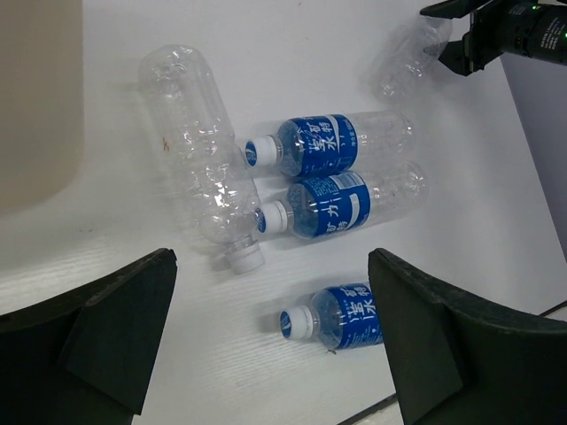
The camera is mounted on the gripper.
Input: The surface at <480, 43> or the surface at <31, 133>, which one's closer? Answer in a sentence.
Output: The surface at <31, 133> is nearer the lens.
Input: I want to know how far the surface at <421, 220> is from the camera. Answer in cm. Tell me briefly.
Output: Estimated at 47.3 centimeters.
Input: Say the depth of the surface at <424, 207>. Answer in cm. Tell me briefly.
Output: Roughly 48.1 centimeters.
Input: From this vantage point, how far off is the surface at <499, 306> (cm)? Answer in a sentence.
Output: I'd estimate 8.4 centimeters.
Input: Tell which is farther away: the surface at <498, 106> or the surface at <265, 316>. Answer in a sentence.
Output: It would be the surface at <498, 106>.
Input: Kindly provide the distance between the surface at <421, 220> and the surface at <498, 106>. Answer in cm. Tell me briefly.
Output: Roughly 33.5 centimeters.
